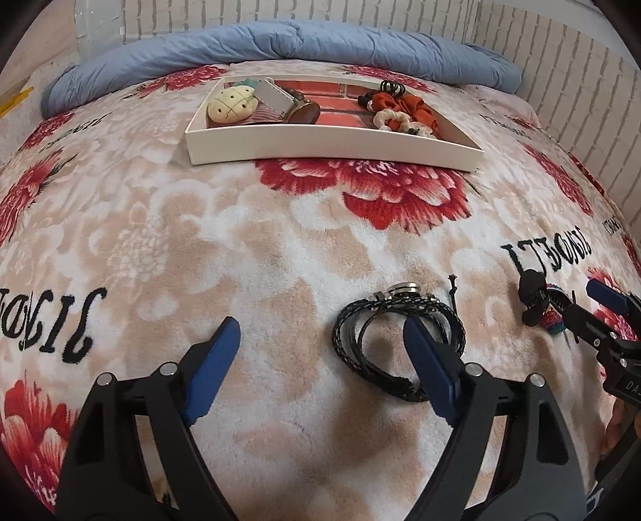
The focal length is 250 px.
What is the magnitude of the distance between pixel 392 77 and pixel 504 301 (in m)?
0.696

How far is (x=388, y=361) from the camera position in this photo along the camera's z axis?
0.383 ft

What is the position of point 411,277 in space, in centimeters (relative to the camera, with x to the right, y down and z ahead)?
(5.9, 1.5, 15.2)

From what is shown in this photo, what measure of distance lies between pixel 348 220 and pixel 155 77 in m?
0.807

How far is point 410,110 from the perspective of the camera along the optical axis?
0.292 m

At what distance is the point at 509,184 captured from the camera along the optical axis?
26.8 centimetres

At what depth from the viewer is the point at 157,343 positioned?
10.5cm

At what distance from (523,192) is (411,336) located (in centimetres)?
32.5

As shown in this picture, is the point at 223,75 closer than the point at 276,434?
No

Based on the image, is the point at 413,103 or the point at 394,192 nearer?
the point at 394,192

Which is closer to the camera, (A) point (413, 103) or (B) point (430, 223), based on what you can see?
(B) point (430, 223)

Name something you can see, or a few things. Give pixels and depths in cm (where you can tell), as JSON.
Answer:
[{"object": "white tray", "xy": [333, 140], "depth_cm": 20.7}, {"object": "rolled blue quilt", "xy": [321, 44], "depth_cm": 56.2}, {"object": "cream scrunchie", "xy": [395, 120], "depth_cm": 25.6}, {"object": "orange scrunchie", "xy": [413, 107], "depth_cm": 29.0}, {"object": "black braided bracelet", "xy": [377, 337]}]

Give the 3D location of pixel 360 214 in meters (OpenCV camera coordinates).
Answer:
(0.030, -0.031, 0.184)

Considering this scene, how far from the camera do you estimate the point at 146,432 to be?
0.074 m

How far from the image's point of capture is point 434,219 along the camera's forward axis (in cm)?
19.2

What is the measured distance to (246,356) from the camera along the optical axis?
11.2 cm

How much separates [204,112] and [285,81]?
0.184 m

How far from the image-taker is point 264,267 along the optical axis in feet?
0.478
